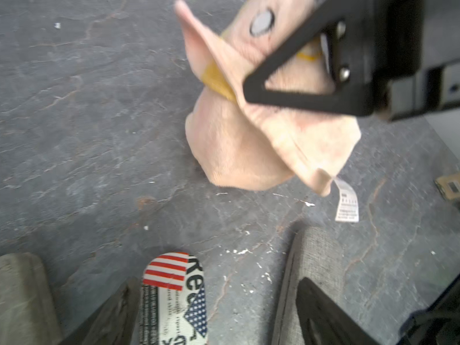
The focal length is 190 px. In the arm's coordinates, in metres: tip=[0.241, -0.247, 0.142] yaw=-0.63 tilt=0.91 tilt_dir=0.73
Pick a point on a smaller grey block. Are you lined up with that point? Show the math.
Smaller grey block: pixel (0, 310)
Going straight down, the gripper lands at: (191, 274)
Error right in the picture ≈ -0.146 m
Error up in the picture ≈ -0.021 m
Picture right, in the arm's axes = (cos(yaw), sin(yaw)) = (cos(-0.63), sin(-0.63)) = (0.808, -0.589)
Picture up, in the arm's axes = (-sin(yaw), cos(yaw)) = (0.589, 0.808)
Move = error right × picture right + error up × picture up = -0.146 × (0.808, -0.589) + (-0.021) × (0.589, 0.808) = (-0.130, 0.069) m
New position = tip + move = (0.241, -0.247) + (-0.130, 0.069) = (0.111, -0.178) m
Length of the move = √((-0.130)² + 0.069²) = 0.147 m
Lined up (within 0.02 m)? 0.147 ≥ 0.02, so no
